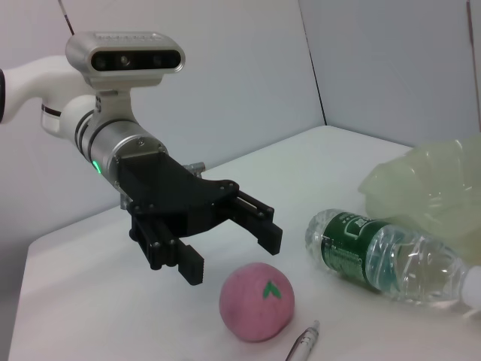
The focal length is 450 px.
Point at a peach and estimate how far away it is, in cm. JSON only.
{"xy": [258, 301], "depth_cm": 39.1}
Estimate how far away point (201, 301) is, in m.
0.49
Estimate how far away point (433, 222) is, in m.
0.50
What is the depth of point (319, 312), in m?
0.42
